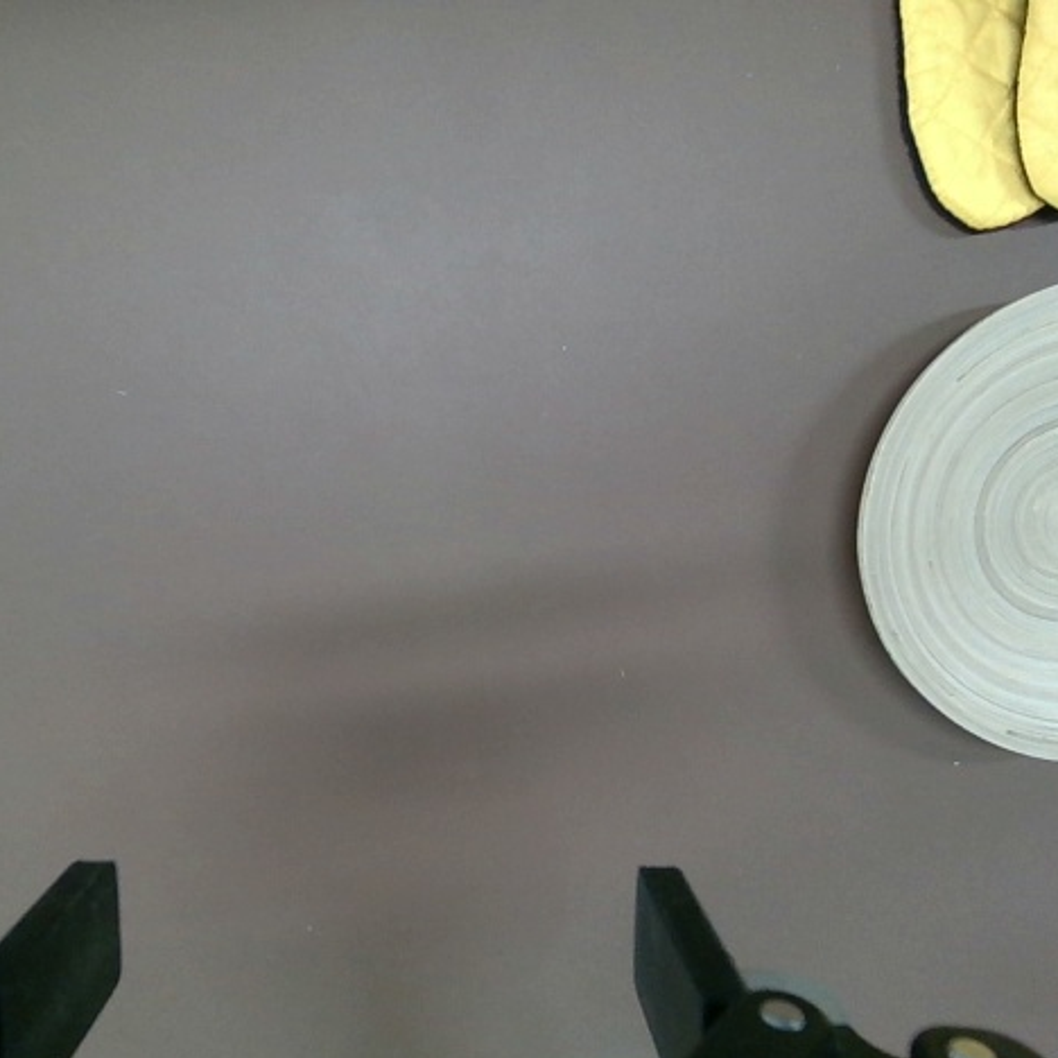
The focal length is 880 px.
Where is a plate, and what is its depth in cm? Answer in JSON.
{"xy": [1004, 530], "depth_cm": 54.2}
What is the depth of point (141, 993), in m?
0.614
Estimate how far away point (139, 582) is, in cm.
56.8
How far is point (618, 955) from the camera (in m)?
0.605
